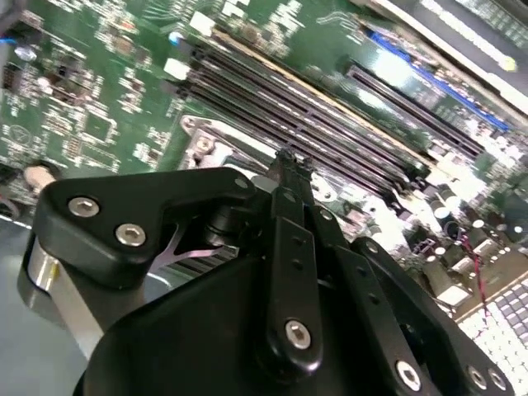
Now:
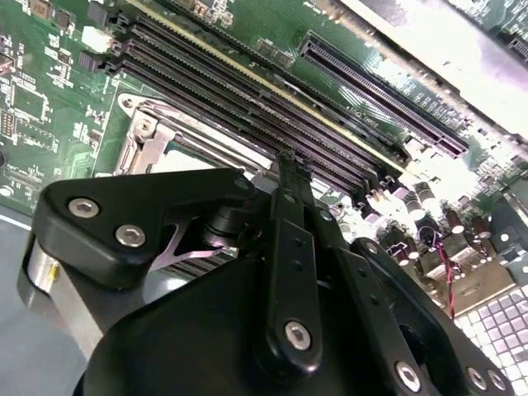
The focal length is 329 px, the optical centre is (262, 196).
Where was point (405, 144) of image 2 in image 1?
[429, 150]
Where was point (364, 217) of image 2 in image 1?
[398, 215]
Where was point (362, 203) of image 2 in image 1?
[395, 203]
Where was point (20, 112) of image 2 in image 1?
[87, 136]
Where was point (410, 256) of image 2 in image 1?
[436, 251]
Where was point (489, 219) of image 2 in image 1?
[502, 214]
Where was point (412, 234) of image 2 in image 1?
[435, 232]
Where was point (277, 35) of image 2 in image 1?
[324, 62]
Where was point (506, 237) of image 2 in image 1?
[519, 229]
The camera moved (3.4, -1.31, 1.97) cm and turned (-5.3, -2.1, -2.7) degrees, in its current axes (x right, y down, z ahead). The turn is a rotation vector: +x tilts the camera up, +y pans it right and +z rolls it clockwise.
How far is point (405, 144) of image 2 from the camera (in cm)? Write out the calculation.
In image 1: (429, 150)
Lens distortion: small
With the camera's turn undone = (429, 150) rotated by (5.3, 2.1, 2.7) degrees = (450, 126)
Shift in x = 450 - 405 = 45 px
Pixels from centre = 450 - 262 = 188 px
Depth = (focal length * move right - pixels from centre * move ahead) / shift = (329 * 3.4 - 188 * 1.97) / 45 = (1118.6 - 370.36) / 45 = 748.24 / 45 = 16.6 cm
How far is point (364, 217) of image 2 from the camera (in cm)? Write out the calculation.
In image 1: (398, 215)
Lens distortion: small
With the camera's turn undone = (398, 215) rotated by (5.3, 2.1, 2.7) degrees = (412, 191)
Shift in x = 412 - 364 = 48 px
Pixels from centre = 412 - 262 = 150 px
Depth = (focal length * move right - pixels from centre * move ahead) / shift = (329 * 3.4 - 150 * 1.97) / 48 = (1118.6 - 295.5) / 48 = 823.1 / 48 = 17.1 cm
